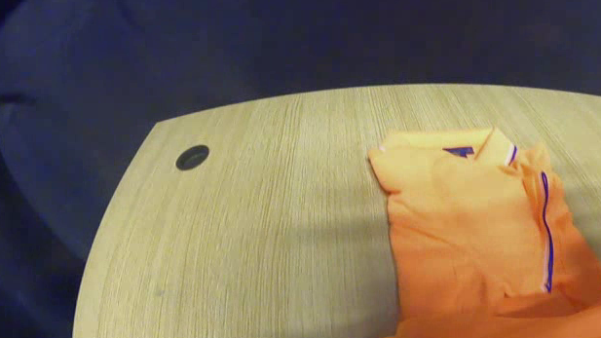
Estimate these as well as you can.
Straight-line distance, pixel (203, 247) to the dark booth wall seen at (394, 16): 411 mm.
Between the pale wooden table seen at (229, 279) and the dark booth wall seen at (394, 16), the greater distance from the camera belongs to the dark booth wall.
The estimated depth of the orange shirt seen at (487, 244) from the camera is 242 mm.
Measured from the camera, pixel (366, 264) is 272 mm away.
Pixel (203, 247) sits 347 mm from the camera.
Of pixel (323, 192) and pixel (389, 285), the one in front from the camera's view is pixel (389, 285).
Comparing pixel (284, 14) and pixel (256, 251), the more distant object is pixel (284, 14).
The distance of the pale wooden table seen at (229, 279) from the orange shirt seen at (487, 244) is about 264 mm.
